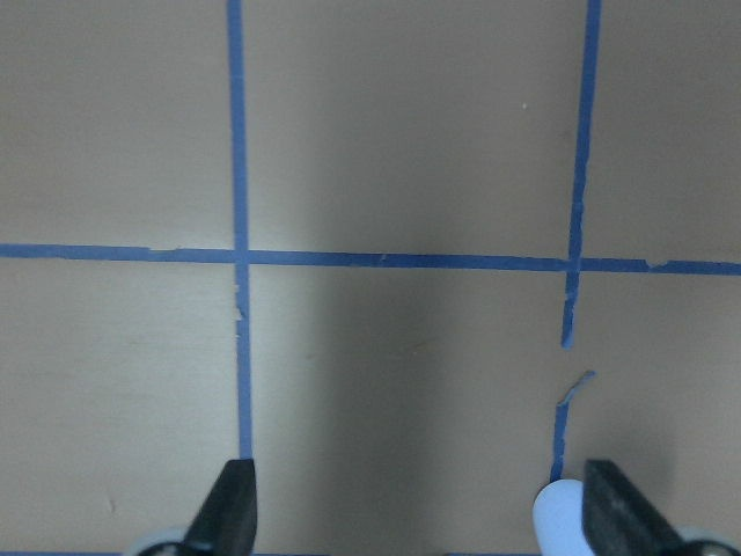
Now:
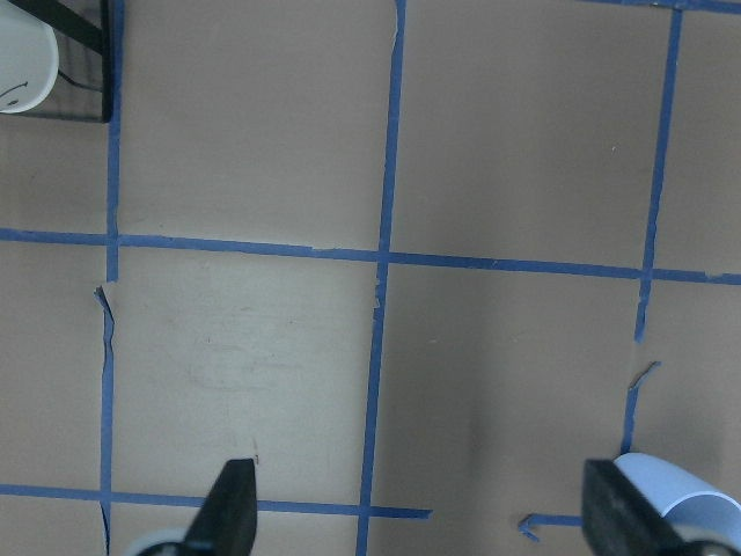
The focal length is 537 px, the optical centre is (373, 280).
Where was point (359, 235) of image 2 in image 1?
[208, 231]
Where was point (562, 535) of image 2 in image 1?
out of view
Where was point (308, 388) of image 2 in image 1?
[162, 421]
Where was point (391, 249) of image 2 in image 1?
[251, 247]
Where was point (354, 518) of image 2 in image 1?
out of view
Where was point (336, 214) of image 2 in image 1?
[177, 206]
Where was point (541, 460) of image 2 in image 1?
[453, 493]
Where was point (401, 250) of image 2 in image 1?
[263, 248]
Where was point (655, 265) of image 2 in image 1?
[584, 254]
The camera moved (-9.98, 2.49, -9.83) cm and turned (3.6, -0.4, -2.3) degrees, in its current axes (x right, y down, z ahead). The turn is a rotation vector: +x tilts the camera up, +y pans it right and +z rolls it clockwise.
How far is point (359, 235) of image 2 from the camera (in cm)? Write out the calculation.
Match in image 1: (208, 231)
Lens distortion: small
Without the rotation = (208, 231) rotated by (-3.6, 0.4, 2.3) degrees = (214, 258)
Shift in x = 214 − 359 = -145 px
Pixels from centre = 214 − 373 = -159 px
Depth = (focal length × move right − pixels from centre × move ahead) / shift = (537 × (-9.98) − (-159) × (-9.83)) / (-145) = (-5359.26 − 1562.97) / (-145) = -6922.23 / (-145) = 47.7 cm
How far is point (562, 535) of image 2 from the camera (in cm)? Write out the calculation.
Match in image 1: out of view, so can't triangulate
Depth ≈ 51.2 cm
